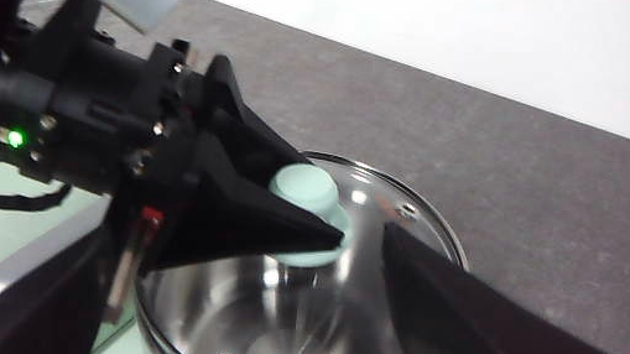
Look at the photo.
the lid at (256, 328) vert. offset from the gripper axis, wrist cam - Down: 143 millimeters
the lid at (256, 328) depth along approach from the jaw tips - 129 millimeters
L/R offset from the gripper to the lid at (256, 328) - Right: 5 millimeters
